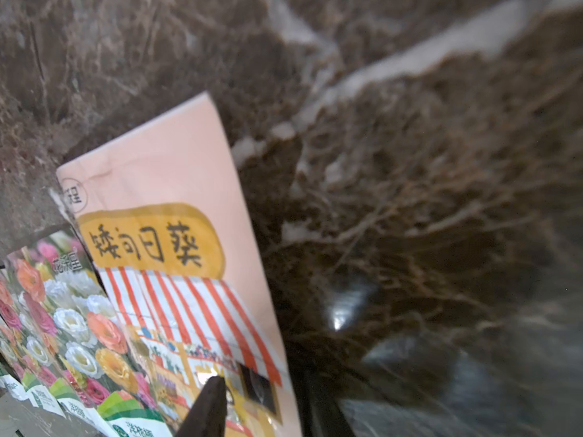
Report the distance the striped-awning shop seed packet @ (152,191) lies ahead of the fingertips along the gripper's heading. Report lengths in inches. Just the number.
1
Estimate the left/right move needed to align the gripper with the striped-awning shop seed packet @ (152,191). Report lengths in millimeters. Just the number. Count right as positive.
-39
